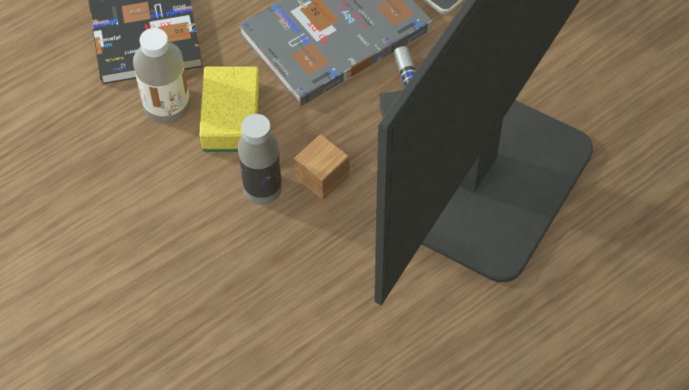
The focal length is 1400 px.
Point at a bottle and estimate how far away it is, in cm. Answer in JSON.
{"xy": [161, 77], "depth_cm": 155.4}
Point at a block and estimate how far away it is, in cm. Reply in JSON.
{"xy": [322, 166], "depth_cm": 154.6}
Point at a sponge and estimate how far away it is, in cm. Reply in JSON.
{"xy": [227, 106], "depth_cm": 159.9}
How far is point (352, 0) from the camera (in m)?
1.696
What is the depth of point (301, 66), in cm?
164.6
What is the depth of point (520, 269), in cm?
151.7
